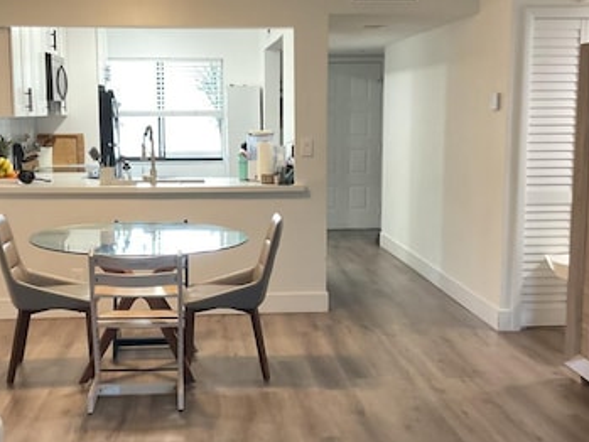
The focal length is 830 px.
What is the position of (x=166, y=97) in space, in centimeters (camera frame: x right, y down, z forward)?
(-143, -138, 919)

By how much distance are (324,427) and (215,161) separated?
5.89 meters

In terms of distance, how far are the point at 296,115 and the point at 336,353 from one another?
1746mm

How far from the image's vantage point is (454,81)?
20.9 ft

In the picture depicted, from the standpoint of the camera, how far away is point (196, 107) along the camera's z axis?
9259 millimetres

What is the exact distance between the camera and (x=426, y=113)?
717 centimetres

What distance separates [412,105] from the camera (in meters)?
7.62

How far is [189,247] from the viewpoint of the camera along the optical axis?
4033 mm

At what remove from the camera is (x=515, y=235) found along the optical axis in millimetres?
5395

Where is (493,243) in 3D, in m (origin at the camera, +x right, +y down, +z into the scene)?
(1.32, 0.15, 5.56)

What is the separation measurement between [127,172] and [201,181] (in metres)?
0.58

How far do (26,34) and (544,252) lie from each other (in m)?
3.94

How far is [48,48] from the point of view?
6.72 metres

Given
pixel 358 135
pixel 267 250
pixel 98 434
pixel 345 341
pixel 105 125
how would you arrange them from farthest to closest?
pixel 358 135
pixel 105 125
pixel 345 341
pixel 267 250
pixel 98 434

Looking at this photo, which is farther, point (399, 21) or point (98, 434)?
point (399, 21)

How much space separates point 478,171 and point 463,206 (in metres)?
0.42

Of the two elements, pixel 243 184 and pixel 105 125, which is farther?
pixel 105 125

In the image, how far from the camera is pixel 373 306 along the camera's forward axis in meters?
6.11

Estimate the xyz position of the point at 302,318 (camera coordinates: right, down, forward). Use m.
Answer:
(0.06, 0.68, 5.74)

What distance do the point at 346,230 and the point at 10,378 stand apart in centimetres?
623

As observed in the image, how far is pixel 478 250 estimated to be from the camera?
5.87 m

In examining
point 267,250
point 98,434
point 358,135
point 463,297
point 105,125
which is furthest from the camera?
point 358,135

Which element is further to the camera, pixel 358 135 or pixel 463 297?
pixel 358 135
